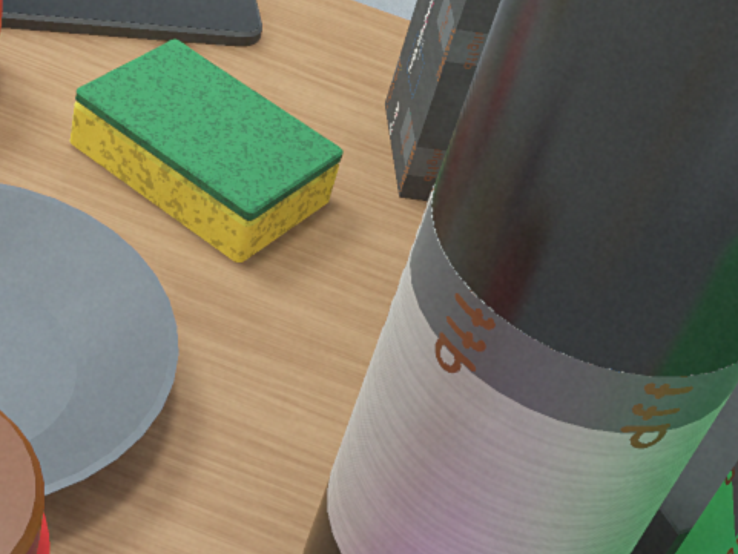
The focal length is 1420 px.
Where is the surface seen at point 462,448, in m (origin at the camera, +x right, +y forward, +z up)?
(0.023, 0.351, -0.042)

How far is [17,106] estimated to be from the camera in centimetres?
57.9

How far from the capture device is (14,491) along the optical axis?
0.882ft

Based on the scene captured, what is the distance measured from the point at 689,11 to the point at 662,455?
123 millimetres

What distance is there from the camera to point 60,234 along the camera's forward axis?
0.506 meters

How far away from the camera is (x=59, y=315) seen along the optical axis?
49.5cm

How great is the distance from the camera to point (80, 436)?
17.71 inches

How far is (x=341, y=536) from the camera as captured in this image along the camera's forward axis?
40.7 cm

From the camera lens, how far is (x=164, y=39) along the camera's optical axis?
634 millimetres

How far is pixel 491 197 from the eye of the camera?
314mm

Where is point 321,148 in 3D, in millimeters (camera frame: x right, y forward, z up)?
(-19, 560, 51)
